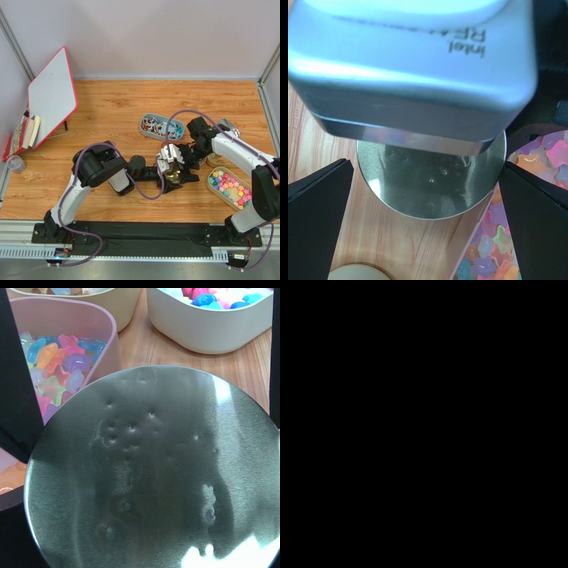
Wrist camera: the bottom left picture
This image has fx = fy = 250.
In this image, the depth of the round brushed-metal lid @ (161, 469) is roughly 2.9 inches.
